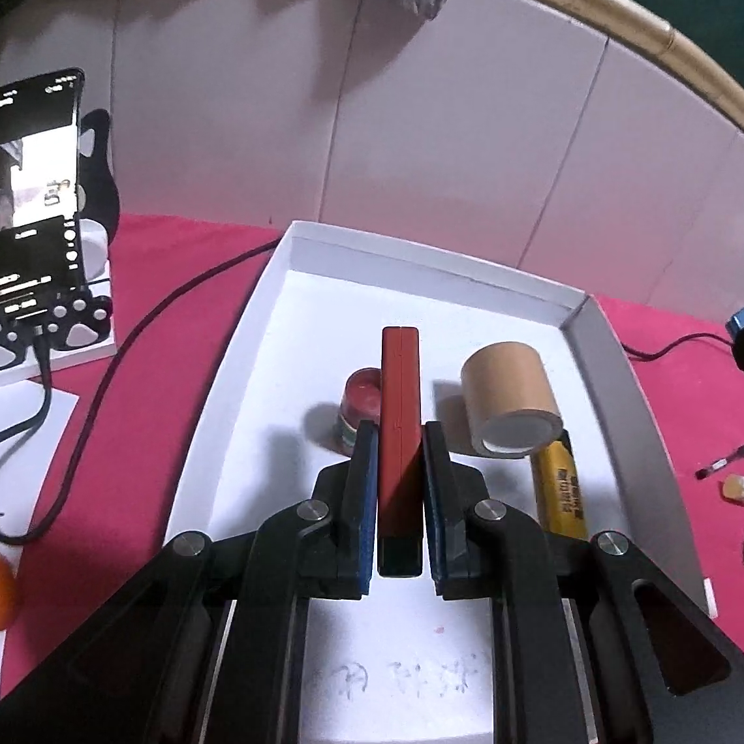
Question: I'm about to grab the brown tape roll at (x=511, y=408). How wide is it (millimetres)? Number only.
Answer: 47

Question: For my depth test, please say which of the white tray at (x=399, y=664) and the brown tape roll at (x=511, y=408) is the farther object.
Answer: brown tape roll

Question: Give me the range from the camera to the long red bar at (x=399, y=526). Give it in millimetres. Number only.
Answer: 97

